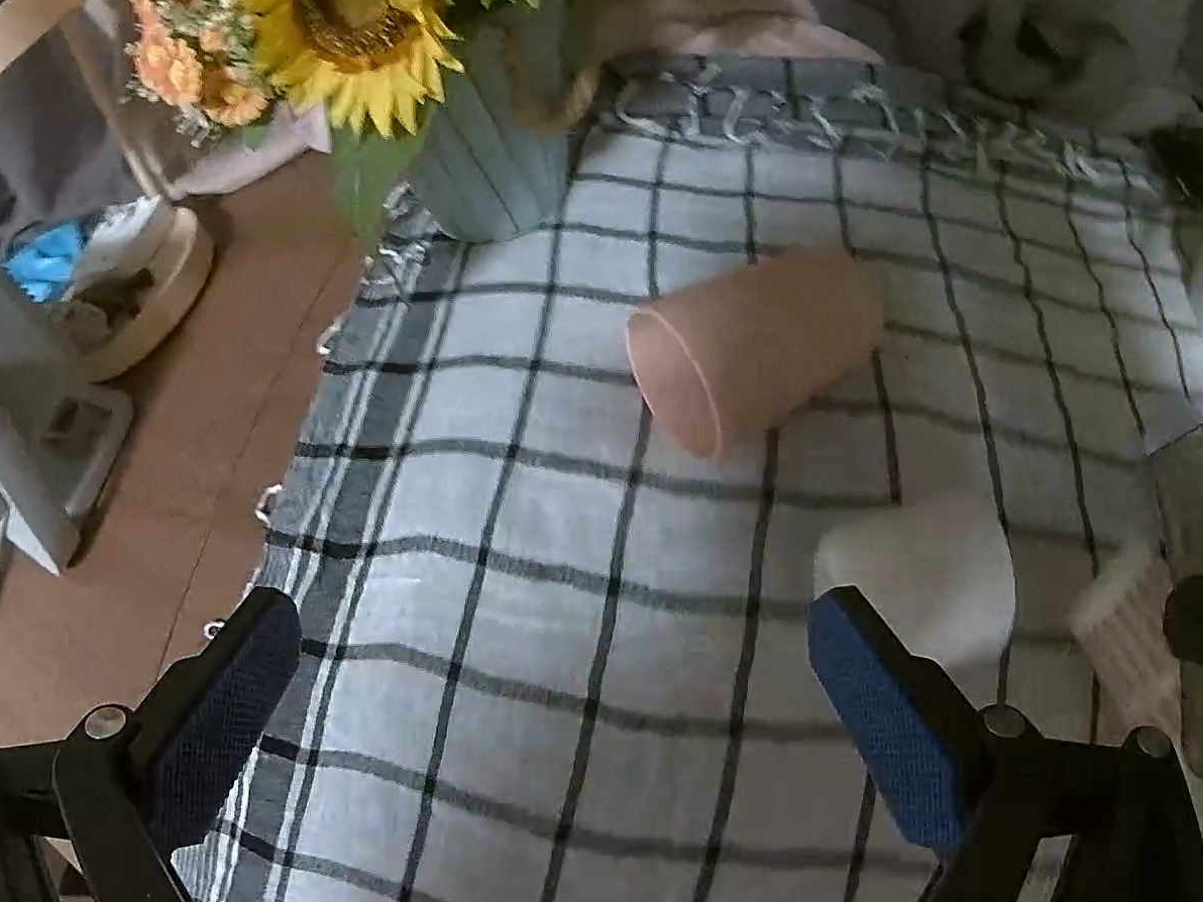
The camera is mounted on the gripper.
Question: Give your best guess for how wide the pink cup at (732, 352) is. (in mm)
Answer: Best guess: 64 millimeters.

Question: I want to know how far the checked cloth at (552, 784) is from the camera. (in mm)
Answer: 218 millimeters, roughly.

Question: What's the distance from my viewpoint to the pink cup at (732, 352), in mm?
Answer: The pink cup at (732, 352) sits about 231 millimeters away.

